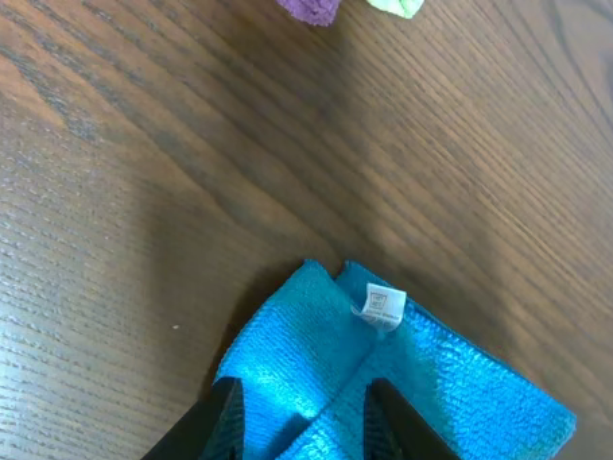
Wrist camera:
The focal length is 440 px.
(1) How far is the white tag from the fingertips along the camera's axes (x forward, y right, z up)? Express x, y, z in centimeters as the signed offset from the fingertips to it.
Solution: (10.5, 3.8, 0.1)
